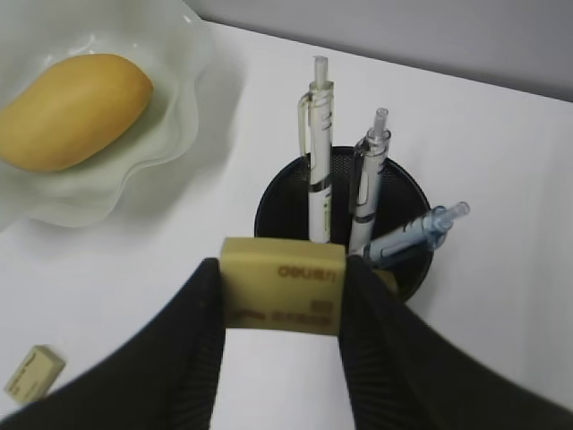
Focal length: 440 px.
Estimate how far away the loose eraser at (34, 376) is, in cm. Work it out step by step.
True size ~ 2.4 cm
Opposite edges: (19, 366), (49, 387)
Apparent size = sqrt((49 - 19)**2 + (387 - 366)**2) = 37 px
Distance = focal length * true size / apparent size = 440 * 2.4 / 37 = 28.5 cm
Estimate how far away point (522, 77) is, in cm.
30.9
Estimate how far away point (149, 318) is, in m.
0.297
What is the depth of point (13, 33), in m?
0.344
